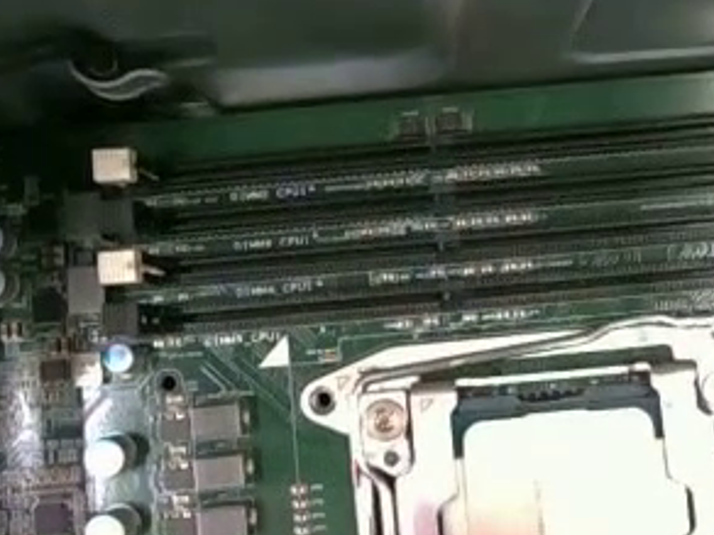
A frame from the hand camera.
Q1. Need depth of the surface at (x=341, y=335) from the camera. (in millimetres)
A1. 204mm or so.

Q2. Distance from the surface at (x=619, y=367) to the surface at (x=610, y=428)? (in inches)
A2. Straight line: 0.5in.

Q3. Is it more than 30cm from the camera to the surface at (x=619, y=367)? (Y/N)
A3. N.

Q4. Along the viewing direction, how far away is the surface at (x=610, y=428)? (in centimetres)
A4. It's about 19.1cm away.

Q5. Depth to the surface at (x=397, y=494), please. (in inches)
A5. Close to 7.7in.

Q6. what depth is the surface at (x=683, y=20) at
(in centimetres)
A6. I'd estimate 18.1cm.

